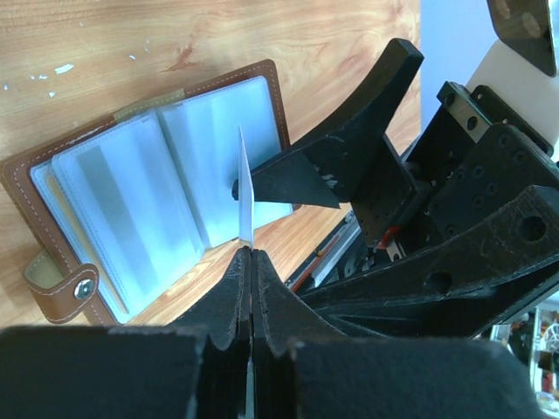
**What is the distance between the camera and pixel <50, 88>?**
roughly 16.0 cm

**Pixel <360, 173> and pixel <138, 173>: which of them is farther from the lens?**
pixel <360, 173>

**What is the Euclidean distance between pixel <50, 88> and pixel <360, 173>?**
roughly 16.6 cm

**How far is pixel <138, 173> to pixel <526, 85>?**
roughly 17.4 cm

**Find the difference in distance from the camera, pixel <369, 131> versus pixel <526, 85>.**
roughly 5.4 cm

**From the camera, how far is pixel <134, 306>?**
roughly 19.7 cm

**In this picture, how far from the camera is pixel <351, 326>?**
roughly 15.6 cm

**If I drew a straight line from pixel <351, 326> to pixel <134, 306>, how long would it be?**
roughly 11.5 cm

